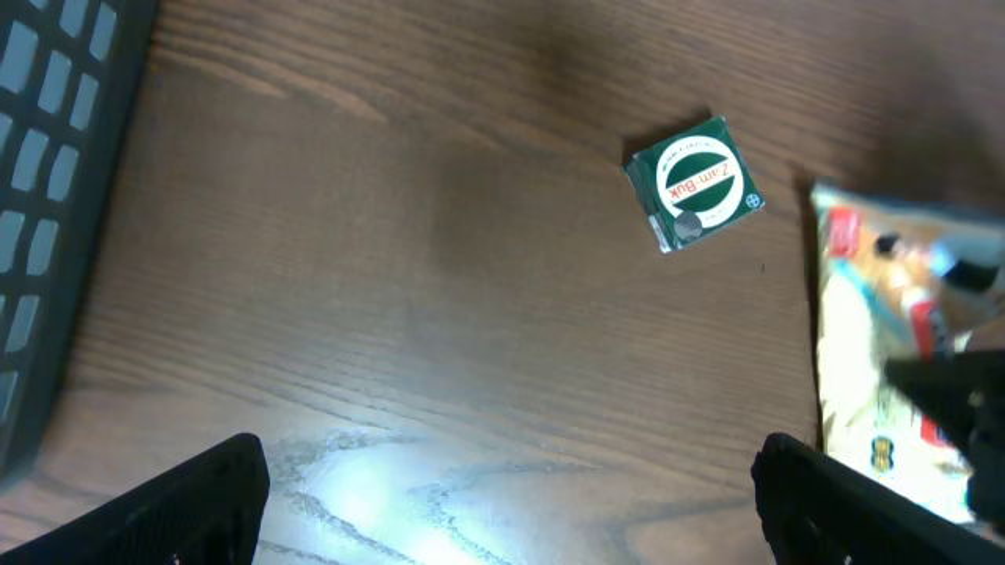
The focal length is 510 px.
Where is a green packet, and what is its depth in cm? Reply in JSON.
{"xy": [696, 190], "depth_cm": 30.5}
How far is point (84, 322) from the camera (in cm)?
28.5
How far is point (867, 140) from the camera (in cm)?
34.7
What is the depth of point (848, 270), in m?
0.317
